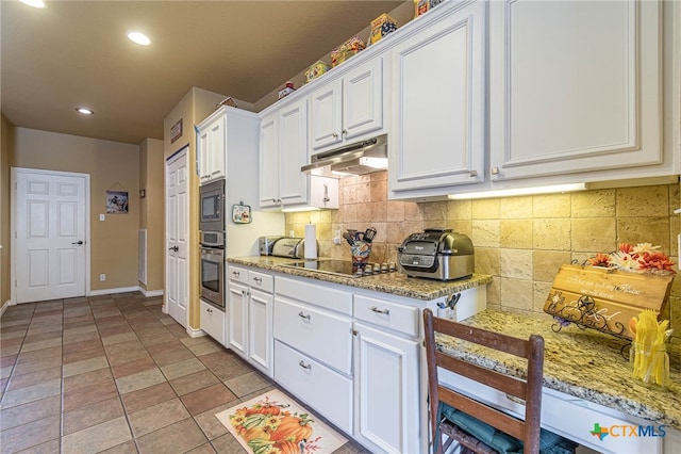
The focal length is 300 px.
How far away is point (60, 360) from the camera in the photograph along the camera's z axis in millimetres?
2729

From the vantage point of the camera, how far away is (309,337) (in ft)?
6.10

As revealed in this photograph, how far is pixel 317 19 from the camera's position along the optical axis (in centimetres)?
222

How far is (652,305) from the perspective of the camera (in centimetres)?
96

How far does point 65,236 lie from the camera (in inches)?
200

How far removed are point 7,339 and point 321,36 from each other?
4416 mm

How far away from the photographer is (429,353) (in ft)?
3.56

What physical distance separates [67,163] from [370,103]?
581 cm

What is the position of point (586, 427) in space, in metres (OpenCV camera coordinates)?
(0.73, 0.59, 0.89)

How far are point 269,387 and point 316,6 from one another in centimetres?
275

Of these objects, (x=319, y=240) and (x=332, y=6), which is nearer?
(x=332, y=6)

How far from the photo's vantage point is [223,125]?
2838 millimetres

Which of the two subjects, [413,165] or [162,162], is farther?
[162,162]

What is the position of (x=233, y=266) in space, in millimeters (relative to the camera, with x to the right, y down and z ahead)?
(-959, 358, 2699)

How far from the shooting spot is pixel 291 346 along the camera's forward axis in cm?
203

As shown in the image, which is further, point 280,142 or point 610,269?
point 280,142

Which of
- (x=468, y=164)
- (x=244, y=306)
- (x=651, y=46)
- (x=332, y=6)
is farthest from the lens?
(x=244, y=306)

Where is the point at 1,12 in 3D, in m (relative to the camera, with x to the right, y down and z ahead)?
(-2.42, -1.53, 2.15)

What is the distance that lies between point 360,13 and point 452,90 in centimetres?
120

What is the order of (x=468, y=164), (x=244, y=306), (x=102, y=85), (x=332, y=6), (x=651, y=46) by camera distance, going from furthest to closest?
(x=102, y=85), (x=244, y=306), (x=332, y=6), (x=468, y=164), (x=651, y=46)

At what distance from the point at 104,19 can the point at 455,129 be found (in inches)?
106

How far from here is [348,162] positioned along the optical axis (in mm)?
1990

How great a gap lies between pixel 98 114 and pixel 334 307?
15.2 feet
